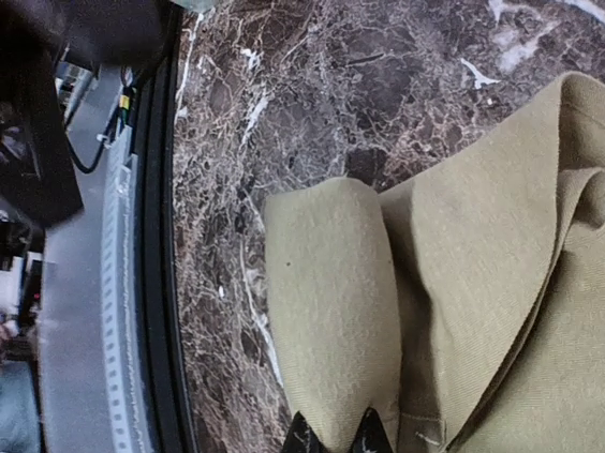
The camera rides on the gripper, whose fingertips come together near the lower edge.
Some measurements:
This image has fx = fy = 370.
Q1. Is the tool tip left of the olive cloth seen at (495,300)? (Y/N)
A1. Y.

